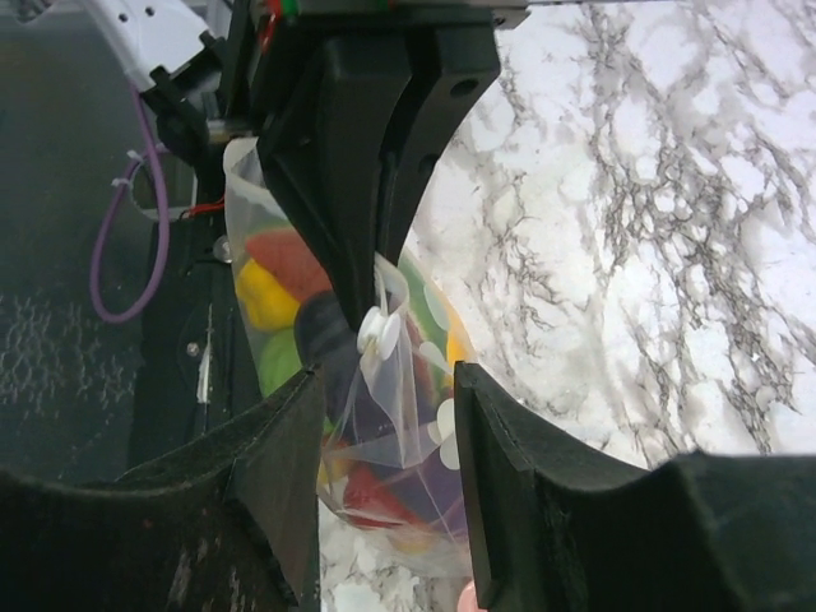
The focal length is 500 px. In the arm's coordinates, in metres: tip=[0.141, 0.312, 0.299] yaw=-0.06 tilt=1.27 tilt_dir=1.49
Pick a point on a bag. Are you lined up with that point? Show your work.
Bag: pixel (389, 421)
Spot straight below the gripper: (392, 410)
Offset right in the image ≈ -0.002 m
Offset up in the image ≈ -0.002 m
Image right, in the arm's axes = (cos(yaw), sin(yaw)) = (cos(-0.06), sin(-0.06)) = (0.998, -0.060)
Image up, in the arm's axes = (-sin(yaw), cos(yaw)) = (0.060, 0.998)
Move = offset right × image right + offset up × image up = -0.002 × (0.998, -0.060) + (-0.002) × (0.060, 0.998) = (-0.002, -0.002) m
Target = tip + move = (0.141, 0.312) + (-0.002, -0.002) = (0.139, 0.310) m
Distance to move = √((-0.002)² + (-0.002)²) = 0.003 m
Lined up (within 0.02 m)? 0.003 < 0.02, so yes
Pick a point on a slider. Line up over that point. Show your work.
Slider: pixel (378, 334)
Spot straight below the gripper: (392, 410)
Offset right in the image ≈ -0.005 m
Offset up in the image ≈ 0.018 m
Image right, in the arm's axes = (cos(yaw), sin(yaw)) = (cos(-0.06), sin(-0.06)) = (0.998, -0.060)
Image up, in the arm's axes = (-sin(yaw), cos(yaw)) = (0.060, 0.998)
Move = offset right × image right + offset up × image up = -0.005 × (0.998, -0.060) + 0.018 × (0.060, 0.998) = (-0.004, 0.018) m
Target = tip + move = (0.141, 0.312) + (-0.004, 0.018) = (0.137, 0.330) m
Distance to move = √((-0.004)² + 0.018²) = 0.018 m
Lined up before moving (within 0.02 m)? 0.018 < 0.02, so yes
